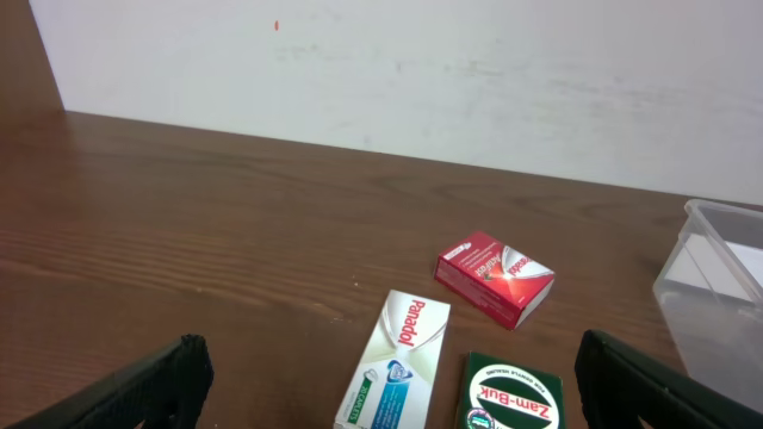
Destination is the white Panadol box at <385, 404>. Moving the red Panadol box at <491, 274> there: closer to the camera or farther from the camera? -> closer
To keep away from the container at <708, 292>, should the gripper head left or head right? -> left
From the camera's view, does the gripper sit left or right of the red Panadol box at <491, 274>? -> left
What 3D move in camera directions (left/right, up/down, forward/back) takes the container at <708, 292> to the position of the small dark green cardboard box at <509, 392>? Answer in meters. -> 0.173 meters to the left; 0.055 meters down; 0.050 meters back
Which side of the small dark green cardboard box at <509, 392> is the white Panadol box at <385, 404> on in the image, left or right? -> left
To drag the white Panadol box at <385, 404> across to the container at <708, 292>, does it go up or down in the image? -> up
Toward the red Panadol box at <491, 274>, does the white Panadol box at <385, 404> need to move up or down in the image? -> up
